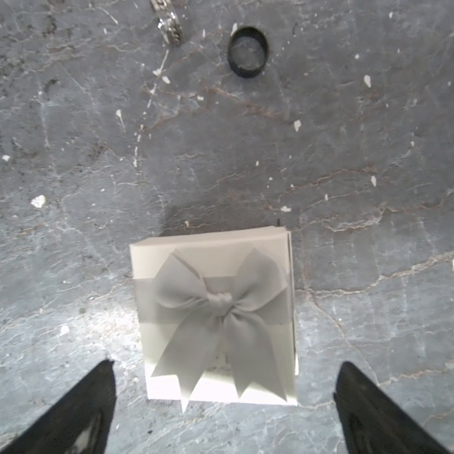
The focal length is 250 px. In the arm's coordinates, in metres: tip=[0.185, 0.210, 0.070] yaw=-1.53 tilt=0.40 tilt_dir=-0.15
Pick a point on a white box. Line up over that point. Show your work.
White box: at (214, 314)
Going straight down, the gripper lands at: (229, 352)
Offset right in the picture ≈ -0.006 m
Offset up in the picture ≈ 0.015 m
Picture right, in the arm's axes = (cos(yaw), sin(yaw)) = (cos(-1.53), sin(-1.53)) = (0.041, -0.999)
Picture up, in the arm's axes = (-sin(yaw), cos(yaw)) = (0.999, 0.041)
Move = offset right × picture right + offset up × picture up = -0.006 × (0.041, -0.999) + 0.015 × (0.999, 0.041) = (0.015, 0.007) m
Target = tip + move = (0.185, 0.210) + (0.015, 0.007) = (0.200, 0.217) m
Distance to move = √(0.015² + 0.007²) = 0.017 m
Lined up to begin with (within 0.02 m)? 0.017 < 0.02, so yes
